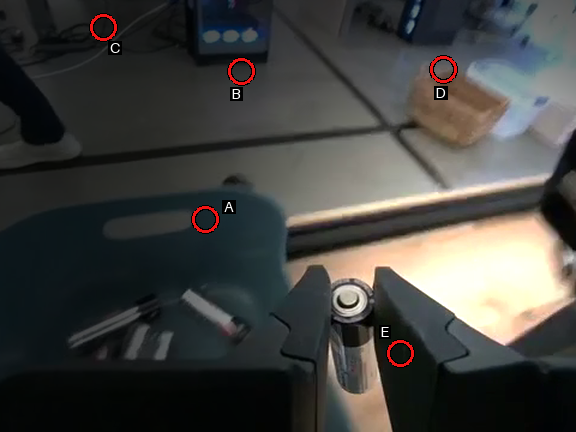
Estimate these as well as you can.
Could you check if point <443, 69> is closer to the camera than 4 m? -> yes
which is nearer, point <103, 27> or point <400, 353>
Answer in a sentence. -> Point <400, 353> is the nearer one.
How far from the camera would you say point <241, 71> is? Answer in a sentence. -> Point <241, 71> sits about 2.38 m away.
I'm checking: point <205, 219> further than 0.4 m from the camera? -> no
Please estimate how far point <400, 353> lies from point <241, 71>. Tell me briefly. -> Estimated: 2.49 m.
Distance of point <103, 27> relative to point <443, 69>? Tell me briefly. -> approx 2.13 m
